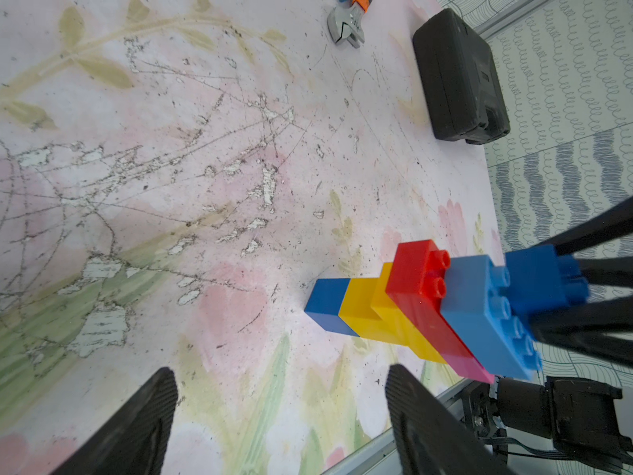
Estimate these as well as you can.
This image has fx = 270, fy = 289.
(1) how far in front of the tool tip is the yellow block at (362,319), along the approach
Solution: Roughly 77 millimetres
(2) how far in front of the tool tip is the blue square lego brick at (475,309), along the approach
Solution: Roughly 31 millimetres
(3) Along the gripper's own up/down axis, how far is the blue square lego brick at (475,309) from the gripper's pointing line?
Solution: Up: 3 millimetres
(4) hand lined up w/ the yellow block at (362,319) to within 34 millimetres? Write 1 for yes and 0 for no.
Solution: 0
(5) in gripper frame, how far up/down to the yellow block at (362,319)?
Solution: Down: 47 millimetres
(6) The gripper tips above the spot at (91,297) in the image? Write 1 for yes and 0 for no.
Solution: 0
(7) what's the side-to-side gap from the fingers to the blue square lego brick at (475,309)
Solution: Right: 88 millimetres
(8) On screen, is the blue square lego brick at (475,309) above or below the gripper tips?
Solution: Above
